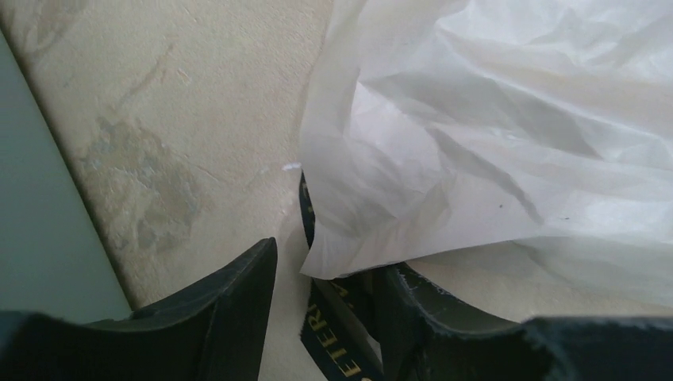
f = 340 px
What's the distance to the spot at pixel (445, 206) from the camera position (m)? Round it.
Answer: About 0.14 metres from the camera.
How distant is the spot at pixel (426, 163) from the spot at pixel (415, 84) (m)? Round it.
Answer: Estimated: 0.03 metres.
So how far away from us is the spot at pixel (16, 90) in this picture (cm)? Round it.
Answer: Its depth is about 17 centimetres.
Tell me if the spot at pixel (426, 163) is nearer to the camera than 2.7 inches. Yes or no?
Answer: No.
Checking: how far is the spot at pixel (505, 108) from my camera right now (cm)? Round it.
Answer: The spot at pixel (505, 108) sits about 14 centimetres away.
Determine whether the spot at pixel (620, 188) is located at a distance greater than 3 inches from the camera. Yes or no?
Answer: Yes.
